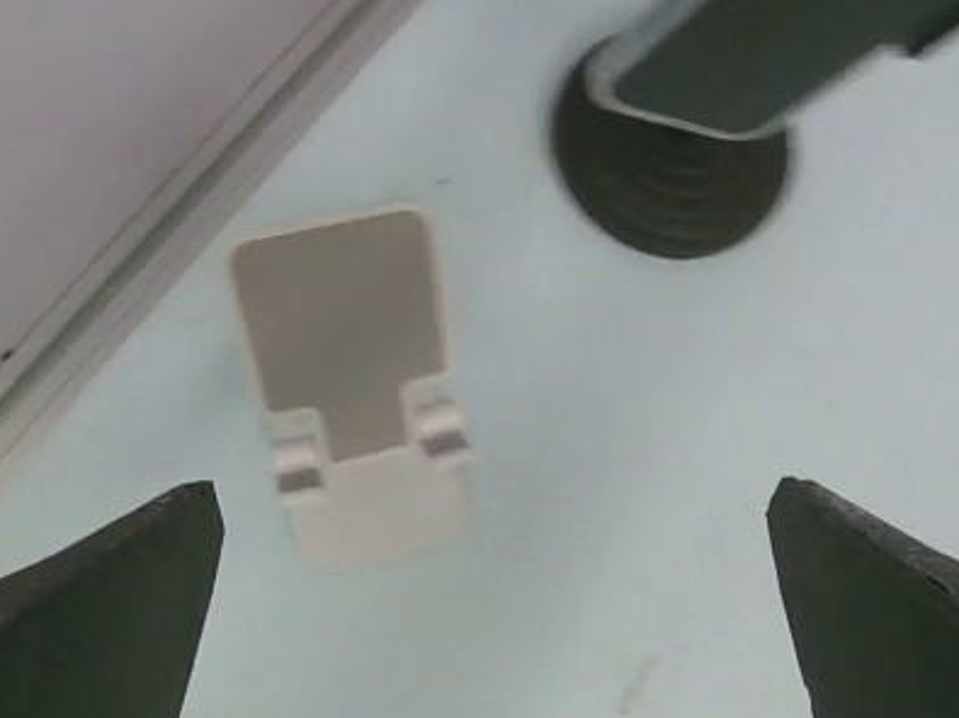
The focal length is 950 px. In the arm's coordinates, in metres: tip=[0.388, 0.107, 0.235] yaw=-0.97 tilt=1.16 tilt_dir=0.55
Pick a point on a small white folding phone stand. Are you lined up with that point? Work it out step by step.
Small white folding phone stand: pixel (341, 294)
Where the gripper would land if it went straight down: (425, 577)
Gap right in the image: about -0.033 m
Gap up in the image: about 0.078 m
Image right, in the arm's axes = (cos(yaw), sin(yaw)) = (cos(-0.97), sin(-0.97)) = (0.565, -0.825)
Image up, in the arm's axes = (-sin(yaw), cos(yaw)) = (0.825, 0.565)
Move = gap right * image right + gap up * image up = -0.033 * (0.565, -0.825) + 0.078 * (0.825, 0.565) = (0.046, 0.071) m
New position = tip + move = (0.388, 0.107) + (0.046, 0.071) = (0.434, 0.178) m
Length of the move = sqrt(0.046^2 + 0.071^2) = 0.085 m
Lined up (within 0.02 m)? 0.085 >= 0.02, so no
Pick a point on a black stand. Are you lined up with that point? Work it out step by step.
Black stand: pixel (676, 192)
Where the gripper would land if it went straight down: (425, 577)
Gap right in the image: about 0.106 m
Gap up in the image: about 0.165 m
Image right, in the arm's axes = (cos(yaw), sin(yaw)) = (cos(-0.97), sin(-0.97)) = (0.565, -0.825)
Image up, in the arm's axes = (-sin(yaw), cos(yaw)) = (0.825, 0.565)
Move = gap right * image right + gap up * image up = 0.106 * (0.565, -0.825) + 0.165 * (0.825, 0.565) = (0.196, 0.006) m
New position = tip + move = (0.388, 0.107) + (0.196, 0.006) = (0.584, 0.113) m
Length of the move = sqrt(0.196^2 + 0.006^2) = 0.196 m
Lined up (within 0.02 m)? 0.196 >= 0.02, so no
